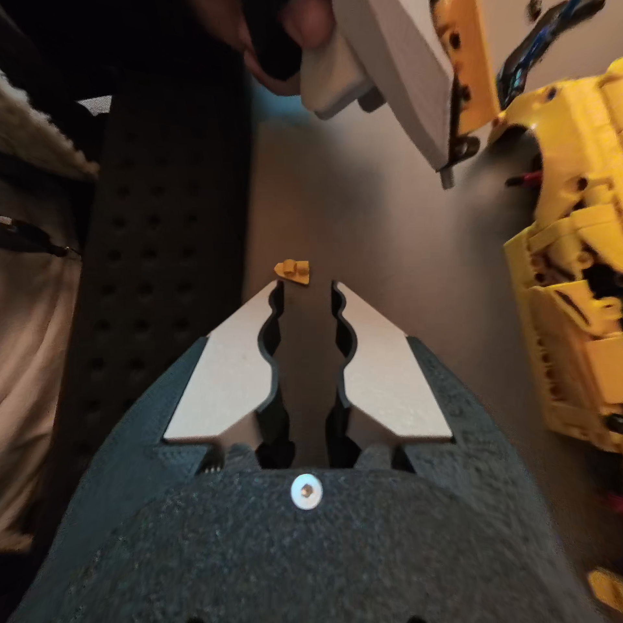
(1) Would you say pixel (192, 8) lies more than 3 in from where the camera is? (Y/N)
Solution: Y.
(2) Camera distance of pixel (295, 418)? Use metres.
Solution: Approx. 0.147 m.
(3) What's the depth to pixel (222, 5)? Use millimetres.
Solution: Approx. 142 mm.
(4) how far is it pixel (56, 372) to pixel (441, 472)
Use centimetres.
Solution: Approx. 23.7 cm.
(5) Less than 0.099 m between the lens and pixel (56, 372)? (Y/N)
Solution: N.
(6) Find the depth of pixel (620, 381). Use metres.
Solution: Approx. 0.099 m.
